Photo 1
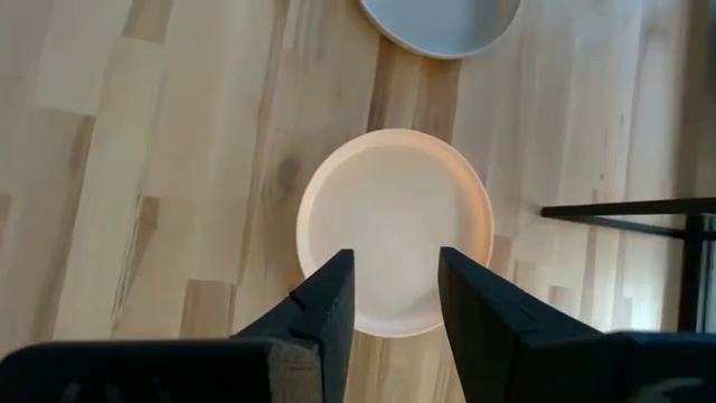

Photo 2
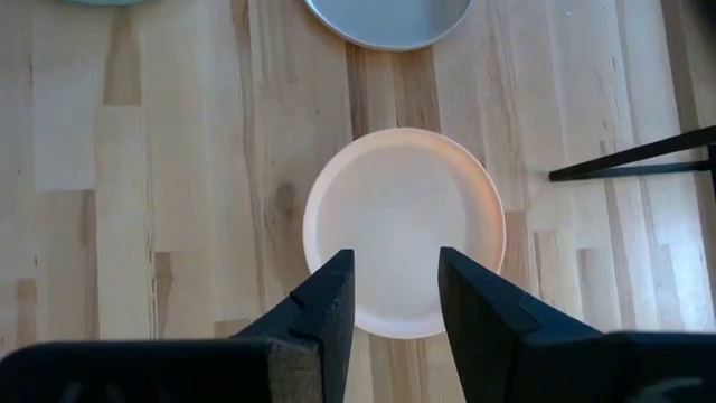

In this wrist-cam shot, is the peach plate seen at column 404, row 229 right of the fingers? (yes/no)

yes

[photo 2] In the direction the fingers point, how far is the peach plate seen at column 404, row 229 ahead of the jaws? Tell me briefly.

21.6 cm or so.

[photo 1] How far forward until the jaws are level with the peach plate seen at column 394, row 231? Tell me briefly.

About 21.8 cm.

